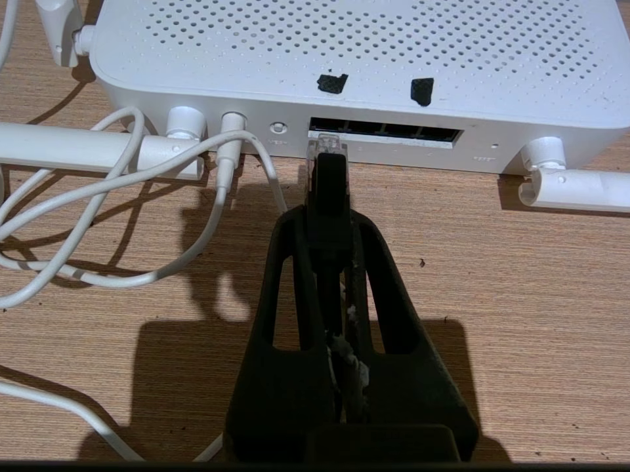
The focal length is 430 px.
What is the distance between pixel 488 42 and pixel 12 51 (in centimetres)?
20.0

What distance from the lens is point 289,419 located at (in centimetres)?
7.0

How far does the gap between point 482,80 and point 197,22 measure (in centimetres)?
10.2

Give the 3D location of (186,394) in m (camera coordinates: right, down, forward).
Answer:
(-0.042, 0.051, 0.133)

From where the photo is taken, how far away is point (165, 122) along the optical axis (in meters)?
0.15

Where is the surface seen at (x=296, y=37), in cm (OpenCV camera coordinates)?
(-0.7, -7.0, 15.0)

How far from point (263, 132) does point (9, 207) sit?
97 mm

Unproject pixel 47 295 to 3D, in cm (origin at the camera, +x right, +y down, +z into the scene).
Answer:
(-9.4, 2.1, 14.1)

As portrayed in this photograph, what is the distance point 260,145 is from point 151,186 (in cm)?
4.8

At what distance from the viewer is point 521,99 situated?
15.1 cm

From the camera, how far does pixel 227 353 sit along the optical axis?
0.14 m

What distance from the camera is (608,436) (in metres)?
0.15

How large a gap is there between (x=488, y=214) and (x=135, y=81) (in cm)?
14.1

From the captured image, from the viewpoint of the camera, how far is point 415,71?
15.0 centimetres

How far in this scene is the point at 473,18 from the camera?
161mm

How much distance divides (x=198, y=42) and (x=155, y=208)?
0.06m

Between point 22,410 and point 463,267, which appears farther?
point 463,267

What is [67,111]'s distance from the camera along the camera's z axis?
0.561 ft

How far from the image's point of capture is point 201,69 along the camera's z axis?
14.2 cm

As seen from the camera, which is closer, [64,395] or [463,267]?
[64,395]
